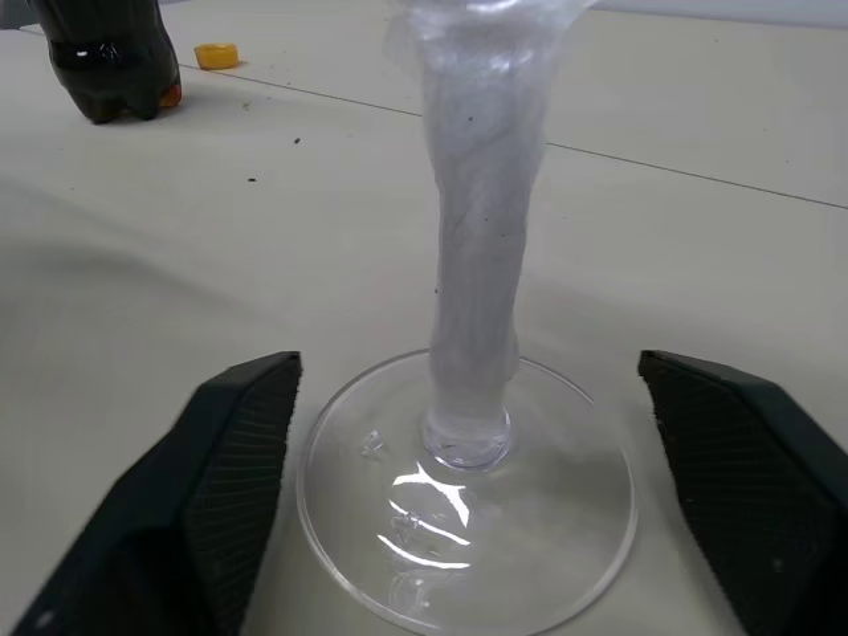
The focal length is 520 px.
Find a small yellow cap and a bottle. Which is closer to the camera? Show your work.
Small yellow cap: at (213, 56), depth ≈ 38.2 cm
Bottle: at (113, 58), depth ≈ 27.8 cm
Compare the depths: 27.8 < 38.2
Closer to the camera: bottle
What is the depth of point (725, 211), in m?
0.202
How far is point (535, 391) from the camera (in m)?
0.126
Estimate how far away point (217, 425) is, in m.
0.066
